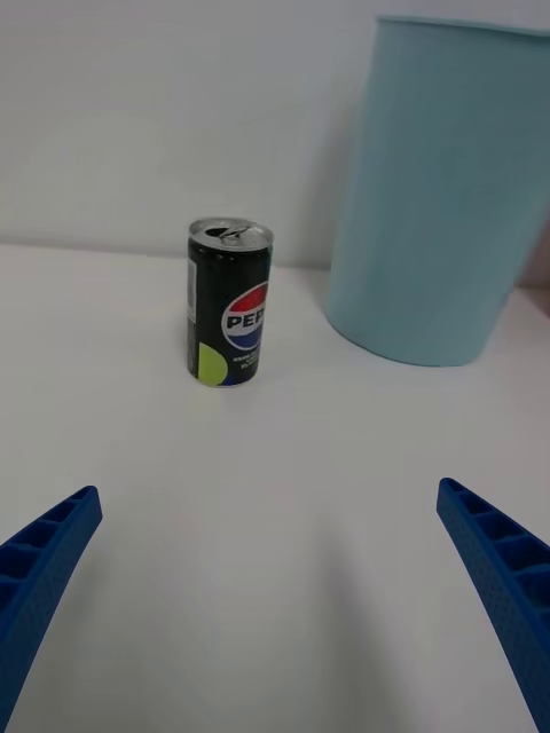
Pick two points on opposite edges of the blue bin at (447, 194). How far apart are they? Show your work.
True size ≈ 22.0 cm
Opposite edges: (415, 364), (481, 24)
Apparent size = √((481 - 415)² + (364 - 24)²) = 346 px
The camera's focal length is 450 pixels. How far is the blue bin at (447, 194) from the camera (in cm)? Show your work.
Distance = focal length · true size / apparent size = 450 · 22.0 / 346 = 28.6 cm
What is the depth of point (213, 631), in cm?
18.4
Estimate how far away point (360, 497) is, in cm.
24.8
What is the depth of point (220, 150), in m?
0.429
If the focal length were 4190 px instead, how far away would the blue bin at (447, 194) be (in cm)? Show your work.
Distance = focal length · true size / apparent size = 4190 · 22.0 / 346 = 266.4 cm
